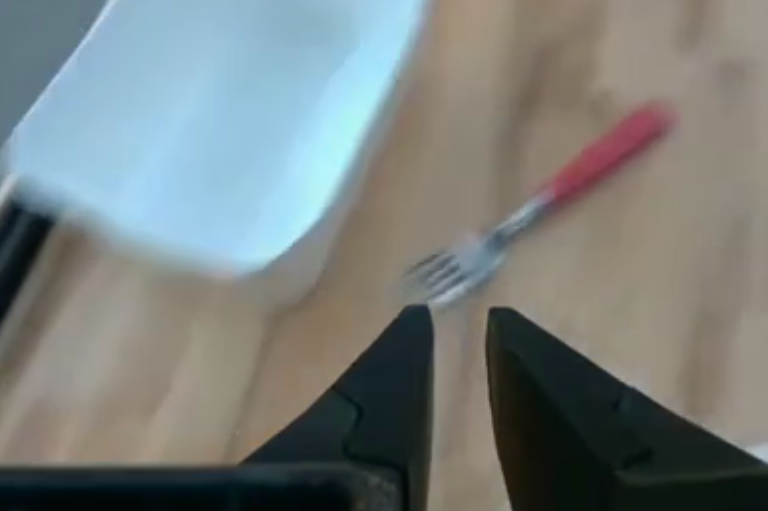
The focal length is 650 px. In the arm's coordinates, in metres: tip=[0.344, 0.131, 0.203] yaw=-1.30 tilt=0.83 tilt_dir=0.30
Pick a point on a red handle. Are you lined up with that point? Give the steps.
Red handle: pixel (641, 128)
Where the gripper would land if lowered vertically: (445, 473)
Error right in the image ≈ 0.116 m
Error up in the image ≈ 0.178 m
Image right, in the arm's axes = (cos(yaw), sin(yaw)) = (cos(-1.30), sin(-1.30)) = (0.267, -0.964)
Image up, in the arm's axes = (-sin(yaw), cos(yaw)) = (0.964, 0.267)
Move = error right * image right + error up * image up = 0.116 * (0.267, -0.964) + 0.178 * (0.964, 0.267) = (0.203, -0.064) m
Goal = tip + move = (0.344, 0.131) + (0.203, -0.064) = (0.547, 0.067) m
Distance to move = sqrt(0.203^2 + (-0.064)^2) = 0.213 m
Lined up (within 0.02 m)? 0.213 >= 0.02, so no
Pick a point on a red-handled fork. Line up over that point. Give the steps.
Red-handled fork: pixel (460, 267)
Where the gripper would land if lowered vertically: (445, 473)
Error right in the image ≈ 0.011 m
Error up in the image ≈ 0.099 m
Image right, in the arm's axes = (cos(yaw), sin(yaw)) = (cos(-1.30), sin(-1.30)) = (0.267, -0.964)
Image up, in the arm's axes = (-sin(yaw), cos(yaw)) = (0.964, 0.267)
Move = error right * image right + error up * image up = 0.011 * (0.267, -0.964) + 0.099 * (0.964, 0.267) = (0.098, 0.016) m
Goal = tip + move = (0.344, 0.131) + (0.098, 0.016) = (0.442, 0.147) m
Distance to move = sqrt(0.098^2 + 0.016^2) = 0.099 m
Lined up to begin with (within 0.02 m)? 0.099 >= 0.02, so no
